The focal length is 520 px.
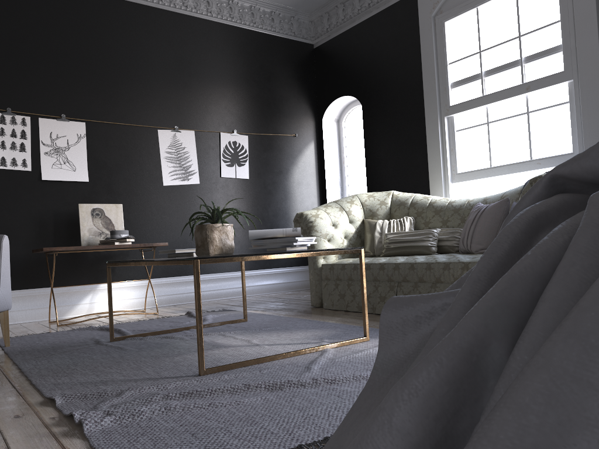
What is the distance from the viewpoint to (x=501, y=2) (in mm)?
5030

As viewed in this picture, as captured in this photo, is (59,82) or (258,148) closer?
(59,82)

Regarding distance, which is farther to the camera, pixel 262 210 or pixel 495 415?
pixel 262 210

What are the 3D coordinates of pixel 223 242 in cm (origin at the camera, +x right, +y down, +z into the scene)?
(-47, 5, 321)

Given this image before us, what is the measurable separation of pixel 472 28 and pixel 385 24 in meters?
1.40

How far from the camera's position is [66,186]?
545 centimetres

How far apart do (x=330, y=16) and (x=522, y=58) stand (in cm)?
314

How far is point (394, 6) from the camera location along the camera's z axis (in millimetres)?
6255

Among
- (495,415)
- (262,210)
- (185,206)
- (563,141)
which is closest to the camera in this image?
(495,415)

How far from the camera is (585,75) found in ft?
14.3

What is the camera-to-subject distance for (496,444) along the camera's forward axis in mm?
408

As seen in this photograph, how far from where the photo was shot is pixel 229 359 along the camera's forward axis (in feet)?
9.13

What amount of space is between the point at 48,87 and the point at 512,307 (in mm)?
5862

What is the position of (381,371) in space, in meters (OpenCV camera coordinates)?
(0.11, 0.19, 0.71)

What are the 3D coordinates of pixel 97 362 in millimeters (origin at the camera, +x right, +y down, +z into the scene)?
(-1128, 714, 2895)

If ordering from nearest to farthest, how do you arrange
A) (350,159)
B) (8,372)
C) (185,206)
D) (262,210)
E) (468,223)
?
1. (8,372)
2. (468,223)
3. (185,206)
4. (262,210)
5. (350,159)

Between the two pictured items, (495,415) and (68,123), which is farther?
(68,123)

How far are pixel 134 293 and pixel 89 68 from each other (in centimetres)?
251

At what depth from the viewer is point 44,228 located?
529 cm

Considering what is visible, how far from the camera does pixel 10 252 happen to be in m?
5.11

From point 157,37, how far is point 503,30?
3840 millimetres

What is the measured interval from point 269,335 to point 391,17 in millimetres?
4559

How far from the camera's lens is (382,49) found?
6.43 metres
